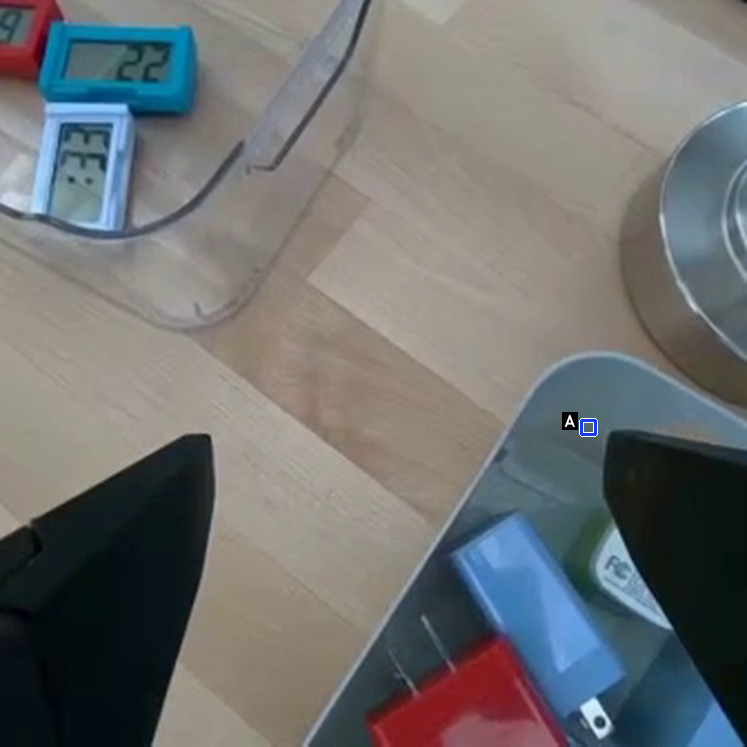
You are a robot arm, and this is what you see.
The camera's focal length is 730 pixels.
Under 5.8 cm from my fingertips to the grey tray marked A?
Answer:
no
